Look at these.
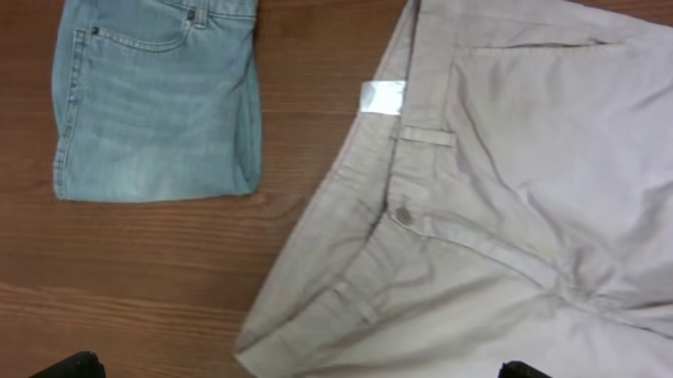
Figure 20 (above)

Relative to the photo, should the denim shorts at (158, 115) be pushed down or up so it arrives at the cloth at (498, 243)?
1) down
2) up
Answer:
1)
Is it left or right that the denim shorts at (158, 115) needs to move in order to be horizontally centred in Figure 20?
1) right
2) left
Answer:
1)
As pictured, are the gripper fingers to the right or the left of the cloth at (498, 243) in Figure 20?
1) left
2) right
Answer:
1)
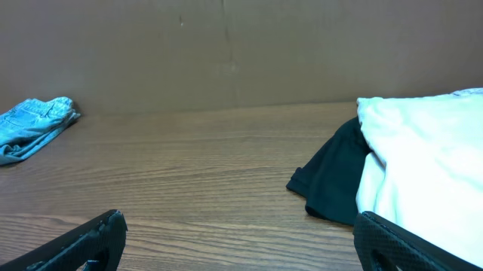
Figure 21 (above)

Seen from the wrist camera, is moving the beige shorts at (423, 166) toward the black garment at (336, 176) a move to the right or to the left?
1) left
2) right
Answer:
1)
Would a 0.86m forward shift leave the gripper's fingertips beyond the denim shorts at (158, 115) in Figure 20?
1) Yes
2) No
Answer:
1)
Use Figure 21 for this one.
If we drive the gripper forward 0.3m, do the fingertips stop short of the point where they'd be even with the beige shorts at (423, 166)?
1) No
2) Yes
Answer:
1)
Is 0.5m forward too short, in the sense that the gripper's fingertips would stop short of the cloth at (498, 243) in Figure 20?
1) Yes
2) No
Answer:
2)
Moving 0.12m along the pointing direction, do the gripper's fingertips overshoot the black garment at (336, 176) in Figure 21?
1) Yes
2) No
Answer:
2)
